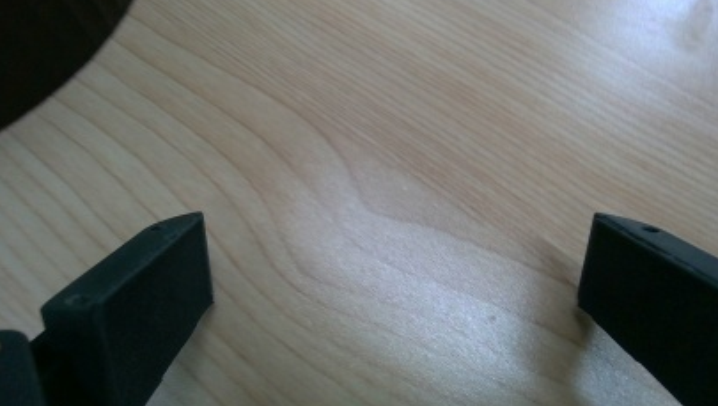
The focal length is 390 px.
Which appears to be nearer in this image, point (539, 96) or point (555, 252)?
point (555, 252)

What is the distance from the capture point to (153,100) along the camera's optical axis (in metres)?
0.126

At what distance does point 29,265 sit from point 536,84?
16.0 cm

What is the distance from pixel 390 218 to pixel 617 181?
6.9 cm

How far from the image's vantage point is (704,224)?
0.108m

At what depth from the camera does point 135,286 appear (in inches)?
2.43

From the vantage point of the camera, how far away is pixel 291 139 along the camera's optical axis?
12.0cm

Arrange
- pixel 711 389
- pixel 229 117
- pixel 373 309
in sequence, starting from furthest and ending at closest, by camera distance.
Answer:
pixel 229 117 → pixel 373 309 → pixel 711 389

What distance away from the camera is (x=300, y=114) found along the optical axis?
0.123 meters

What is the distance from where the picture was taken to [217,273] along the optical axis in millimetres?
103

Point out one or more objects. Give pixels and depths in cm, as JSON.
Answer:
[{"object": "dark bin", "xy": [38, 45], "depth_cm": 11.6}]

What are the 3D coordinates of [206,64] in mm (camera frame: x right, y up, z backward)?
(-52, 47, -132)

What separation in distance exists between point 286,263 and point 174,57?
8.5cm

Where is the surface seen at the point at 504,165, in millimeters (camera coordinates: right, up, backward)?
(44, 11, -116)

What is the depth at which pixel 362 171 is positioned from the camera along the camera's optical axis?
0.378 ft

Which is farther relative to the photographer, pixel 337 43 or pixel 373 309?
pixel 337 43

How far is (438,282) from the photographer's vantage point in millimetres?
102

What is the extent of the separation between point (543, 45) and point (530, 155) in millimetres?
45
